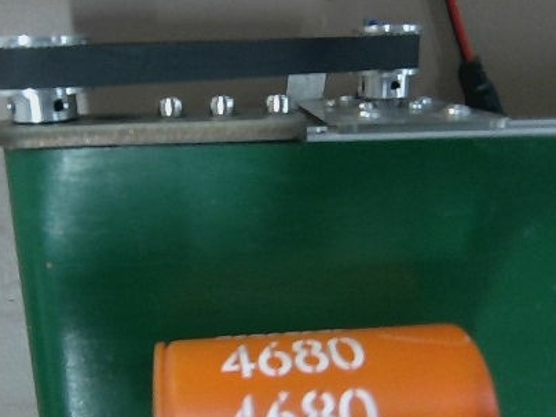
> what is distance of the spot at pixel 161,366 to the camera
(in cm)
16.0
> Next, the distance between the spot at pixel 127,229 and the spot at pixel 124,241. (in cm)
0.4
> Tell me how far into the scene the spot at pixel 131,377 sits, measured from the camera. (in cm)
18.8
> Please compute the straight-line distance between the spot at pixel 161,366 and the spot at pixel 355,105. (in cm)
10.3
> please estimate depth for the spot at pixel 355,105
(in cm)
20.8
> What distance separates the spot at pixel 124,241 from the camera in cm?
18.0
